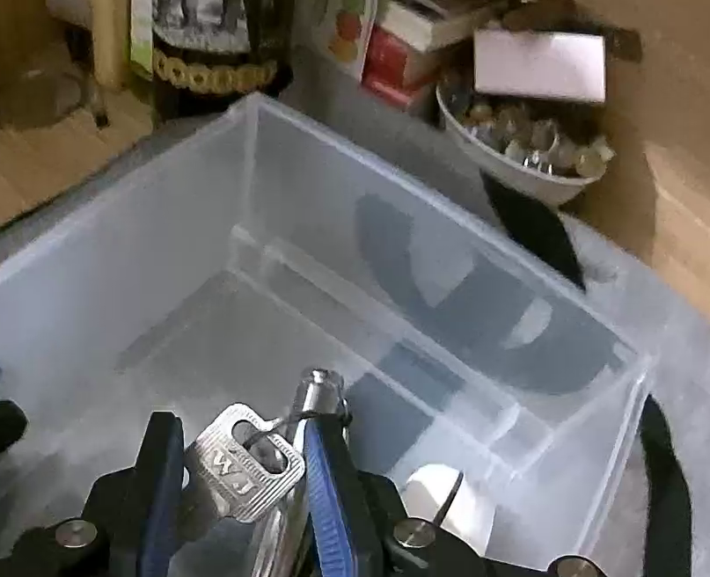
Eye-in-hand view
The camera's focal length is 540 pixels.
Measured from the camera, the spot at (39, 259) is 124 millimeters away.
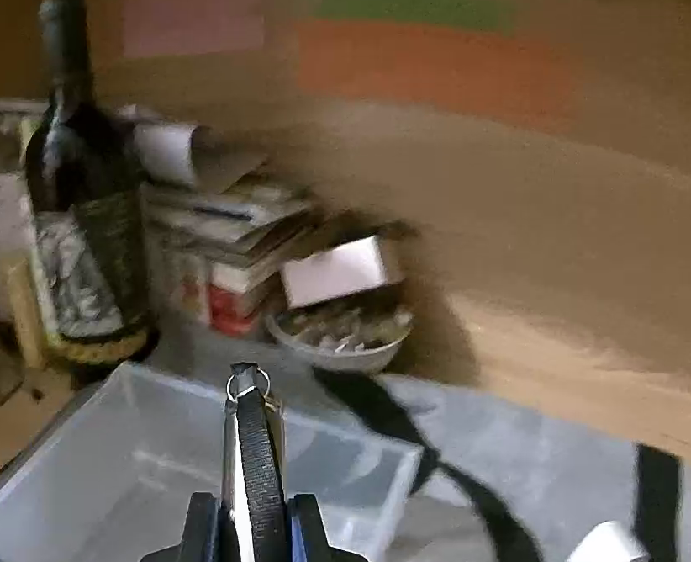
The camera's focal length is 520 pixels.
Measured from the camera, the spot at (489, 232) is 393 millimeters away.
